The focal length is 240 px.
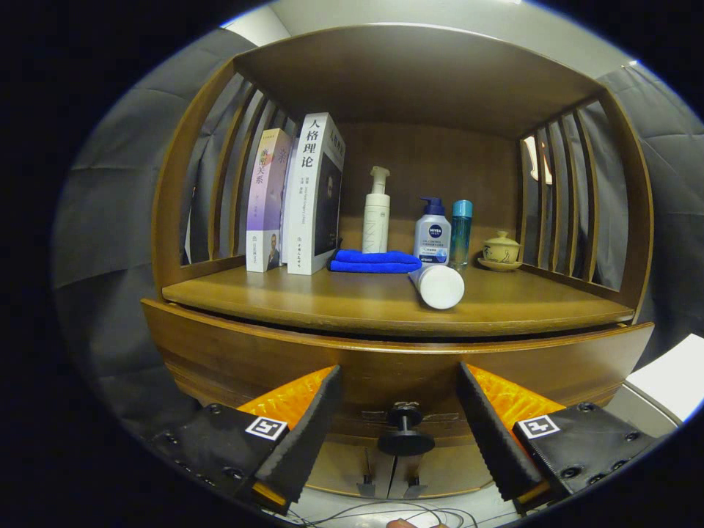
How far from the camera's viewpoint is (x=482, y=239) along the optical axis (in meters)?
0.47

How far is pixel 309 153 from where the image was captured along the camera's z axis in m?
0.29

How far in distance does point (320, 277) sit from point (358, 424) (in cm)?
20.5

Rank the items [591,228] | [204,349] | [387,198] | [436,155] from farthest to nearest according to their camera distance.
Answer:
[436,155] → [387,198] → [591,228] → [204,349]

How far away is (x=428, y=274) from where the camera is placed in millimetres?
181

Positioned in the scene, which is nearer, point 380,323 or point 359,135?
point 380,323

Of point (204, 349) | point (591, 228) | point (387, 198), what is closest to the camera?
point (204, 349)

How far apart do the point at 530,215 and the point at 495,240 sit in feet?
0.43

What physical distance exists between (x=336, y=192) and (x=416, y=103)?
10.48 inches

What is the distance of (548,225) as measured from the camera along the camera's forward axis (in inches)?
13.54

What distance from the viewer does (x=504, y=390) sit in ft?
0.28

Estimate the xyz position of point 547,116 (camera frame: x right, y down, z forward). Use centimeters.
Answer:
(35.0, -35.0, 25.8)

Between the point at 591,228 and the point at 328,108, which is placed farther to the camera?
the point at 328,108

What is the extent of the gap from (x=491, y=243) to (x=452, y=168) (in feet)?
0.72

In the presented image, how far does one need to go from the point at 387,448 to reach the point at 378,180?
0.42 m

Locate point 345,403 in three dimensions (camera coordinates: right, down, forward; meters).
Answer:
(-0.010, 0.110, 0.141)

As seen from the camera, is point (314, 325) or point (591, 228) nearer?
point (314, 325)

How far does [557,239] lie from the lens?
0.987ft

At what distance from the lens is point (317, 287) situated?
0.26m

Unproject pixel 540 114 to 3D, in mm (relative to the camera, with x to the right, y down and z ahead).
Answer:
(334, -352, 263)

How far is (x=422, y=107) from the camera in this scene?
1.230ft

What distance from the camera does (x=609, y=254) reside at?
523mm

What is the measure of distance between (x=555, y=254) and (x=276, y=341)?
43.5cm
